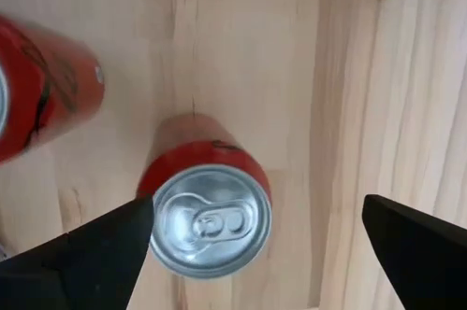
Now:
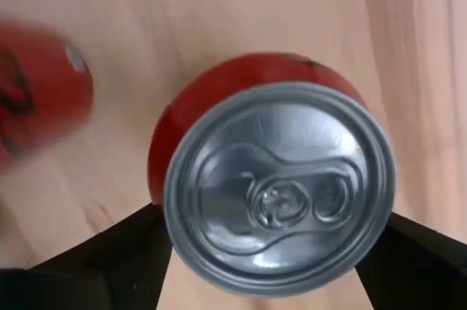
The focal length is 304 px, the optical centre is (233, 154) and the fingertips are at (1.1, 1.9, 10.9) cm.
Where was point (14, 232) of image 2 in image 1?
out of view
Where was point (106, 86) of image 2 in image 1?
[113, 98]
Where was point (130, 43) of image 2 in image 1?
[141, 75]
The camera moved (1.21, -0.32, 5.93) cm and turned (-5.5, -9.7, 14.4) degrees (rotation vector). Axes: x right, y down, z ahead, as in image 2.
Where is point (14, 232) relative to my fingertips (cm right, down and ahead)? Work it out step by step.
In image 1: out of view, so can't triangulate
Depth by eye ≈ 19.4 cm
Right of the camera ≈ -14.2 cm
Down from the camera ≈ 5.0 cm
From the fingertips = (right, down, depth) - fingertips = (-14.2, 5.0, 19.4) - (1.1, 1.9, 10.9) = (-15.3, 3.1, 8.5) cm
Would closing now pinch that exact spot? no
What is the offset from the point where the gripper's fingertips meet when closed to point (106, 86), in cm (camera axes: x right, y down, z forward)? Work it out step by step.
In image 1: (113, 98)
Lens distortion: small
Corrected for the turn = (113, 98) rotated by (5.5, 9.7, -14.4) degrees = (154, 96)
Parallax in x = 154 - 106 = 48 px
Pixels from centre = 154 - 233 = -79 px
Depth = (focal length · move right - pixels from centre · move ahead) / parallax = (304 · 1.21 - (-79) · 5.93) / 48 = (367.84 - (-468.47)) / 48 = 836.31 / 48 = 17.4 cm
Right of the camera = (x - centre x) · depth / focal length = (106 - 233) · 17.4 / 304 = -7.3 cm
Down from the camera = (y - centre y) · depth / focal length = (86 - 154) · 17.4 / 304 = -3.9 cm
From the fingertips = (right, down, depth) - fingertips = (-7.3, -3.9, 17.4) - (1.1, 1.9, 10.9) = (-8.4, -5.8, 6.5) cm
Would closing now pinch that exact spot? no
